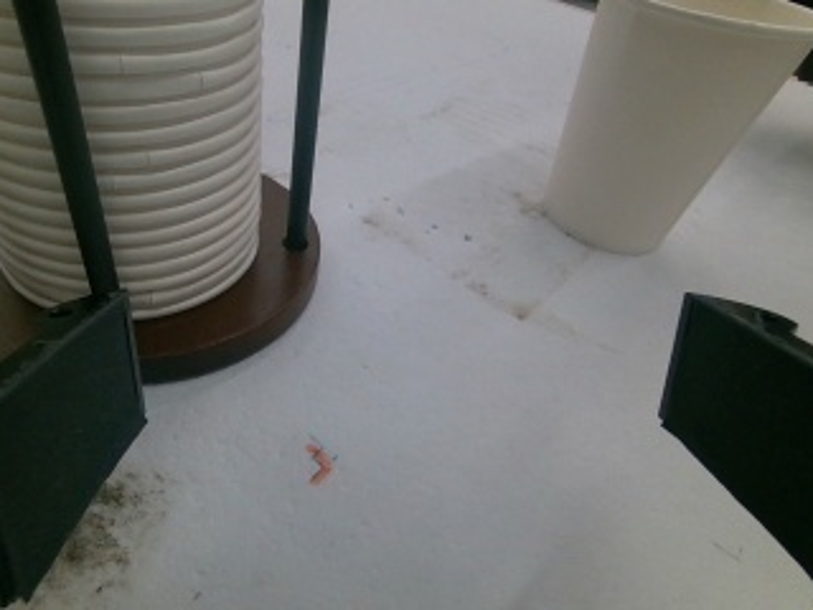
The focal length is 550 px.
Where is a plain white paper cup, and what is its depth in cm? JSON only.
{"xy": [692, 59], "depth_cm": 17.2}
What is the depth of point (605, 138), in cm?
20.3
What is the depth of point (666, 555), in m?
0.130
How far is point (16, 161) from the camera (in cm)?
11.8
